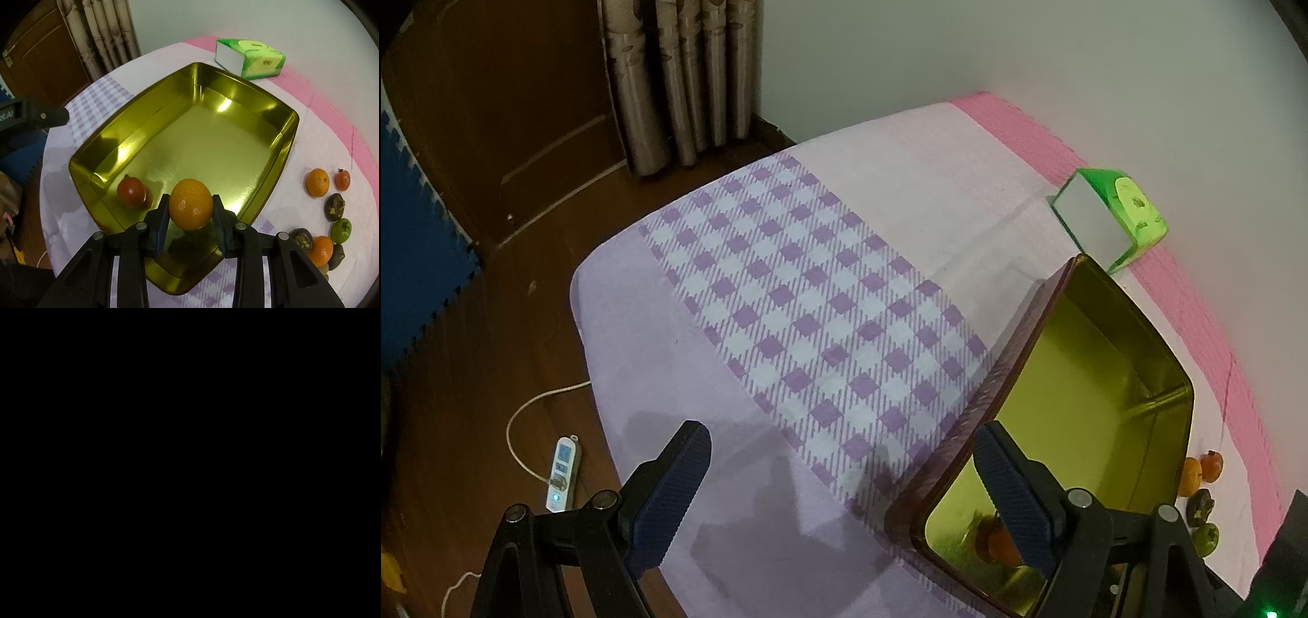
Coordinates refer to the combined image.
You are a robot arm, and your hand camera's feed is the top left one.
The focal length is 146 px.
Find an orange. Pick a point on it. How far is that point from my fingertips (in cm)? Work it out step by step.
Where the fingertips would meet: pixel (191, 200), depth ≈ 12.9 cm
Orange: pixel (191, 204), depth ≈ 9.4 cm
Forward = object depth − fingertip depth = 9.4 − 12.9 = -3.5 cm
Right of the fingertips ≈ -0.1 cm
Down from the fingertips ≈ -0.8 cm
Distance = √(forward² + right² + down²) = √((-3.5)² + (-0.1)² + (-0.8)²) = 3.6 cm
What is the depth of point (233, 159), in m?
0.17
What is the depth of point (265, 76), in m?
0.25
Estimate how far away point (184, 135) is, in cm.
18.8
